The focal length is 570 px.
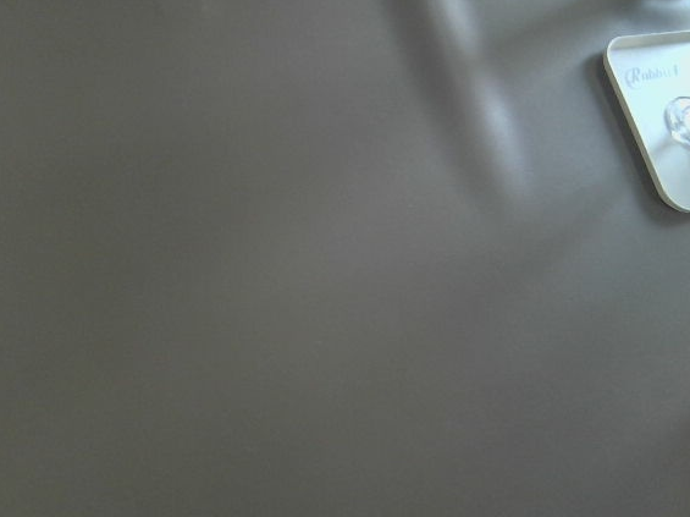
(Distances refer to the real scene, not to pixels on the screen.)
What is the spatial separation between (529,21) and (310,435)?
0.48 meters

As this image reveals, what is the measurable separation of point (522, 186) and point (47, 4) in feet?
1.44

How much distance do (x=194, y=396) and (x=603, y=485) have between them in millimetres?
360

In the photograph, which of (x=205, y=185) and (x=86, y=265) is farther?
(x=205, y=185)

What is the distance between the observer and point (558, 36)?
0.62 m

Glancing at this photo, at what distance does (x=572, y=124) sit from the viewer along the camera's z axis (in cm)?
59.0

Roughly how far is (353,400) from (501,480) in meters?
0.14

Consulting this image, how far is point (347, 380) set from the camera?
45.0 centimetres

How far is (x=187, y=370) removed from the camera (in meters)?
0.42

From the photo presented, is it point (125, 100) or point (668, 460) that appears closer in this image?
point (125, 100)

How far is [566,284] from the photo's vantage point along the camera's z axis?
21.05 inches

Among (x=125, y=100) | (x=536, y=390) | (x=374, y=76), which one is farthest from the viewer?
(x=374, y=76)

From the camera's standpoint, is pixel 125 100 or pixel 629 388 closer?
pixel 125 100

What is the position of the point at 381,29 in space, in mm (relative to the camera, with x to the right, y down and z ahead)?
(35, -219, 553)

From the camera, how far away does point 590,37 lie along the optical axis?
0.63m

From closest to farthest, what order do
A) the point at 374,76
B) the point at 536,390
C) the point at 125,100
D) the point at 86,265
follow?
the point at 86,265
the point at 125,100
the point at 536,390
the point at 374,76

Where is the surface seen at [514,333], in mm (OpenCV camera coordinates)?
(151, 66, 503)

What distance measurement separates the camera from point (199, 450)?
1.329 ft

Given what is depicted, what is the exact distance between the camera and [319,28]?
21.02 inches

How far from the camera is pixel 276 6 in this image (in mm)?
526

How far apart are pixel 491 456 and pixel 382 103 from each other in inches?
12.86

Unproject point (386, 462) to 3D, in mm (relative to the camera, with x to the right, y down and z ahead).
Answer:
(33, 160, 441)

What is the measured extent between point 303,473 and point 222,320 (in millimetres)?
130
